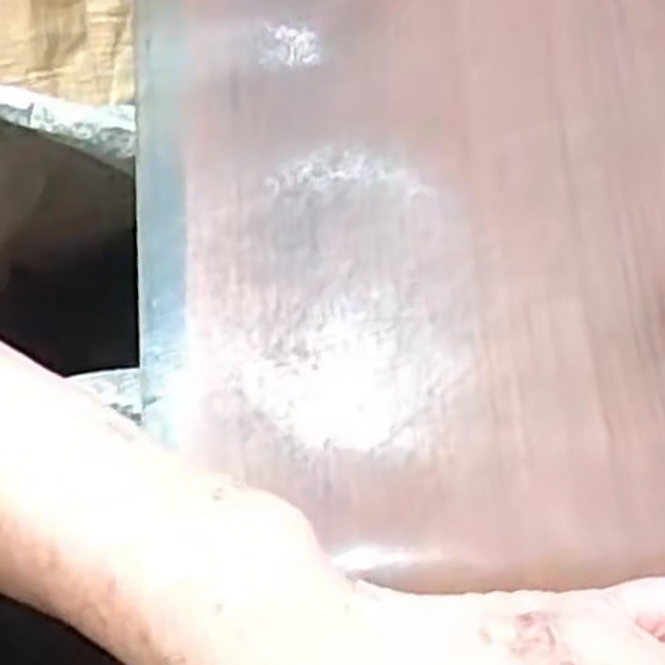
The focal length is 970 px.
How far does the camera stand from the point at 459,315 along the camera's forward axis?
298 mm

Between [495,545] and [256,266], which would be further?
[256,266]

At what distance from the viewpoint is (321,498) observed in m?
0.28

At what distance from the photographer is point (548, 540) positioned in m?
0.27

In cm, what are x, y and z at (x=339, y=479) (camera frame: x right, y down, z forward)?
(0.2, 4.2, 27.7)

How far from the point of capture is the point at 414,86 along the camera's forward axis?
0.33 meters

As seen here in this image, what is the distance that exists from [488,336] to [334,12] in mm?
124

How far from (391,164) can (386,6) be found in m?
0.06

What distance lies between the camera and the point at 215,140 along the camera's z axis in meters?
0.32

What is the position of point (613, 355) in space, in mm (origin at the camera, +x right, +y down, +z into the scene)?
(85, 7, 293)

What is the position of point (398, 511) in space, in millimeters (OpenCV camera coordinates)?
(19, 51, 274)

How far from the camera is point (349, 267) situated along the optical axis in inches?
11.98

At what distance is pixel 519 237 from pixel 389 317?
0.05 m

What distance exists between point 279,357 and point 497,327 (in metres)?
0.07

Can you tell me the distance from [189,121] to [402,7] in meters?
0.08

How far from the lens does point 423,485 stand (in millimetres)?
274

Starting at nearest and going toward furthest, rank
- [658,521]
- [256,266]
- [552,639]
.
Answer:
[552,639] < [658,521] < [256,266]

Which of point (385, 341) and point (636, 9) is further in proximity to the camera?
point (636, 9)

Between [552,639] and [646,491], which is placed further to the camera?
[646,491]

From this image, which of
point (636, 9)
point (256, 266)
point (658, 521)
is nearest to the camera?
point (658, 521)

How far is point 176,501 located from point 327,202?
128mm

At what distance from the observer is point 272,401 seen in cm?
28.7

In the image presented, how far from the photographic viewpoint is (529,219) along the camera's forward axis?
0.31m
